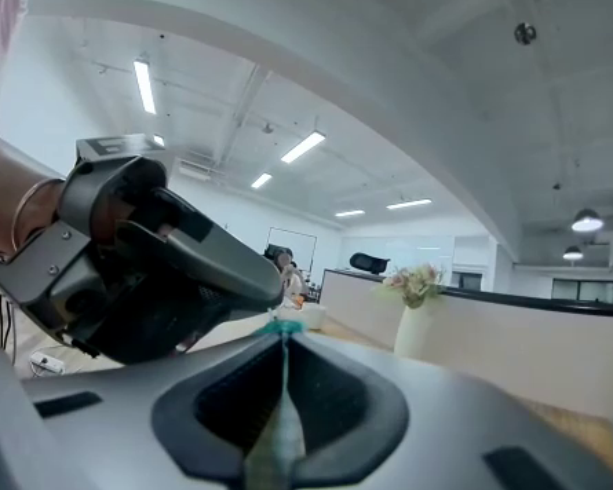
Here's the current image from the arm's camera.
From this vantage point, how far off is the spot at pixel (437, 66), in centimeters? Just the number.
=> 174.3
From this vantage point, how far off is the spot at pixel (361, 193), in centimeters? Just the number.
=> 532.9
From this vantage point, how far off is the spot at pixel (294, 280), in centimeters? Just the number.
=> 209.9
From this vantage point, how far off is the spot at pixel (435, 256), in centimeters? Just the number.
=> 451.7
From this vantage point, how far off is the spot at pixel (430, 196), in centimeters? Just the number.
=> 431.5
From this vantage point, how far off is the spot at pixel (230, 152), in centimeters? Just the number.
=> 466.5
